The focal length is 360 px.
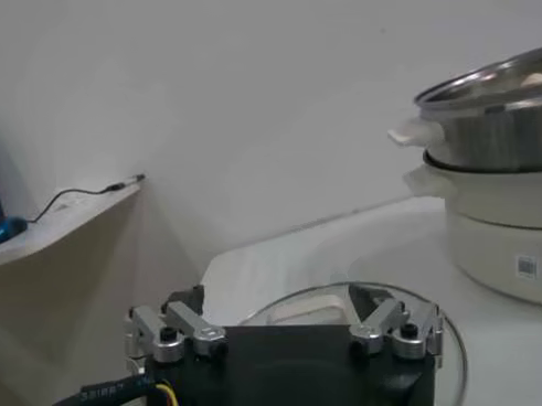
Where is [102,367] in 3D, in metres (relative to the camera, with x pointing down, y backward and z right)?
(0.428, -0.915, -0.439)

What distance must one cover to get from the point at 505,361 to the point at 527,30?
1.961ft

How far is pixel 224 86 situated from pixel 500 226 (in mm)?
529

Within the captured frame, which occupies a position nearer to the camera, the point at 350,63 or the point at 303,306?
the point at 303,306

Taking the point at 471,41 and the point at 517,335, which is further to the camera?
the point at 471,41

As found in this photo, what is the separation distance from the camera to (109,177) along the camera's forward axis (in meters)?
0.770

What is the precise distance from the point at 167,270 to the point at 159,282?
0.125 feet

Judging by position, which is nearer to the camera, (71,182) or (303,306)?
(303,306)

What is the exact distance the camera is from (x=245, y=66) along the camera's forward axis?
27.25 inches

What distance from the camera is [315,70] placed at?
0.686 m

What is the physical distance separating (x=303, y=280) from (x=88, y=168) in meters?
0.524

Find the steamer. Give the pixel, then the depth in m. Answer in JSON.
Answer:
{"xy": [520, 121], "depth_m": 0.302}

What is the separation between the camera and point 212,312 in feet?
1.845

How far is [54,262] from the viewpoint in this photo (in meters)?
0.833

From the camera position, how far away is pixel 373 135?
0.715 metres

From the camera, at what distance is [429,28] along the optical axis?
65.4 cm

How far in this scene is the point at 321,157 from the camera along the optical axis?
733mm

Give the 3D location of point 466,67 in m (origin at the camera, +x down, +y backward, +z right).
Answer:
(-0.246, -0.671, 0.356)
